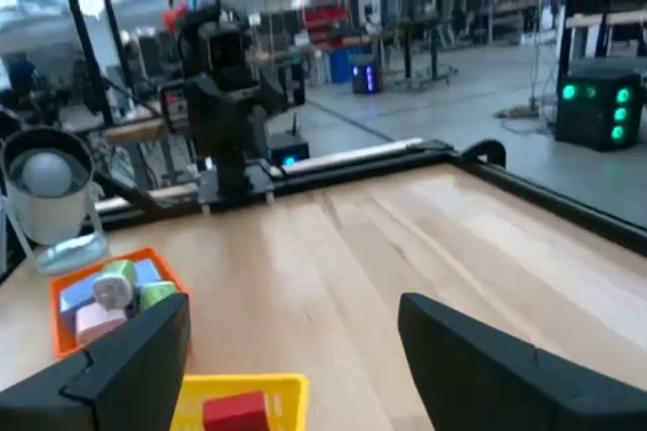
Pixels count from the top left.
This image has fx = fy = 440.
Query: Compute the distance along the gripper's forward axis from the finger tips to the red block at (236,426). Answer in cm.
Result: 8.0
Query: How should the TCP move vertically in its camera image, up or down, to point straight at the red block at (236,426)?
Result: down
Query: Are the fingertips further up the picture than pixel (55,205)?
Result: no
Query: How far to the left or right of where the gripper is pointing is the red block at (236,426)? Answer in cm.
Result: left 2.3
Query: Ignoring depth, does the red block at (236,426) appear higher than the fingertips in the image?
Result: no
